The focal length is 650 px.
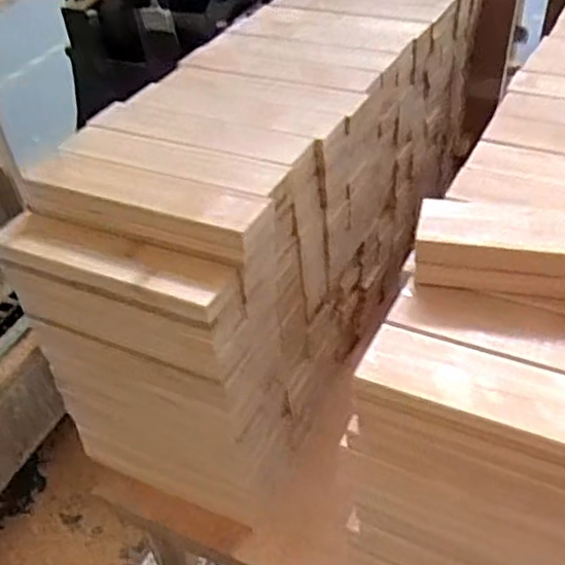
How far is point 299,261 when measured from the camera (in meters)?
0.52

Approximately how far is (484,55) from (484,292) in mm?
548

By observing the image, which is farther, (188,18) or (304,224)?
(188,18)

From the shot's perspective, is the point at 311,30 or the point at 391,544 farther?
the point at 311,30

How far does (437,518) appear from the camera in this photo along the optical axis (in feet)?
1.16

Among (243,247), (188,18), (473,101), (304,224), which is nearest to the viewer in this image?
(243,247)

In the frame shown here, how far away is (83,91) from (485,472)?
3.408 ft

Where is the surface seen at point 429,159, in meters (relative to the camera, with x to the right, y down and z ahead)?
(0.172, -0.139, 0.771)

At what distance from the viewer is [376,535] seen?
1.285 feet

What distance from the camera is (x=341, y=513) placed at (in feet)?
1.90

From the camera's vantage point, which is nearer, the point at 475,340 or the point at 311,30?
the point at 475,340

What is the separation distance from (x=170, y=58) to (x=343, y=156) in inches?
26.64

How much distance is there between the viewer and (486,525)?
0.34 metres

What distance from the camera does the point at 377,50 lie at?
0.61m

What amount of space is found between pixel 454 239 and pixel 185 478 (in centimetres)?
34.1

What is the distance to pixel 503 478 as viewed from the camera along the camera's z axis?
30.7cm

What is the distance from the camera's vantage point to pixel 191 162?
1.574ft

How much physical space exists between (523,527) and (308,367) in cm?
28.2

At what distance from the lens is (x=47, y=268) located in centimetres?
46.1

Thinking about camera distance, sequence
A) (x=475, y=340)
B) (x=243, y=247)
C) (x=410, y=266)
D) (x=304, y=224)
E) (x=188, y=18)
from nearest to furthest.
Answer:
1. (x=475, y=340)
2. (x=410, y=266)
3. (x=243, y=247)
4. (x=304, y=224)
5. (x=188, y=18)

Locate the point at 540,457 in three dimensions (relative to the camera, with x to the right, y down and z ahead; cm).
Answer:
(11.8, 8.0, 28.5)

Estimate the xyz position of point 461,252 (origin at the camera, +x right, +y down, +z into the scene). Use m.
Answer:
(0.094, -0.014, 0.342)

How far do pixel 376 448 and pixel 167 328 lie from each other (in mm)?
169
